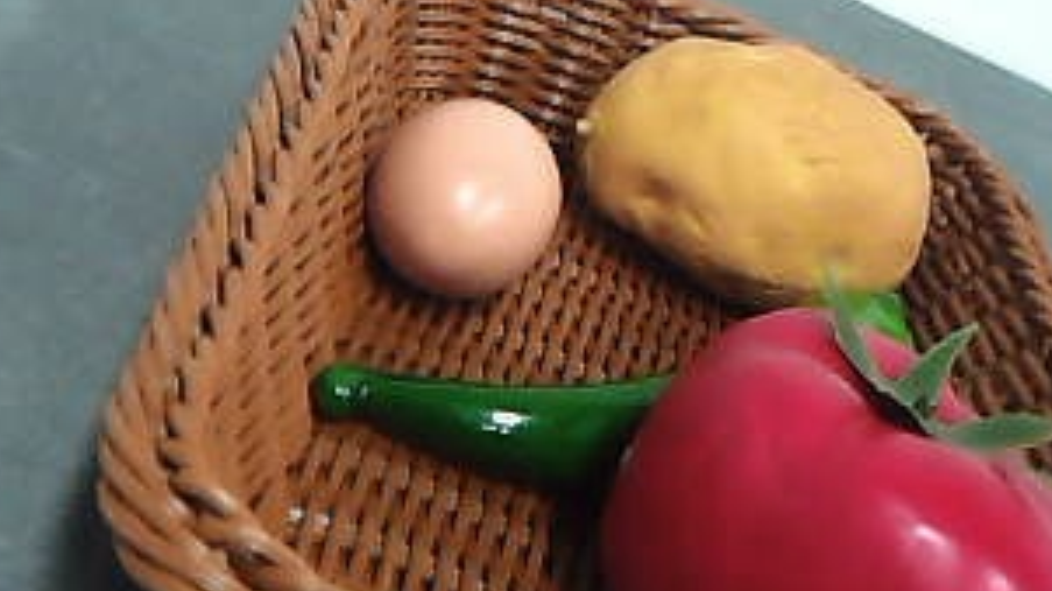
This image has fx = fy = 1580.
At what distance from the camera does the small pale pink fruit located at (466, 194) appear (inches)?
13.4

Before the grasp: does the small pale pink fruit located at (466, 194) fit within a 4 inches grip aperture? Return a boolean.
true

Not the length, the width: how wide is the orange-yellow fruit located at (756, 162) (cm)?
8.8

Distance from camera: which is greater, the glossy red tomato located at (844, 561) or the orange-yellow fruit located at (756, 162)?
orange-yellow fruit

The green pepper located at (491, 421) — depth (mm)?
310

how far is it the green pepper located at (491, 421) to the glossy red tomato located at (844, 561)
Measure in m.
0.081

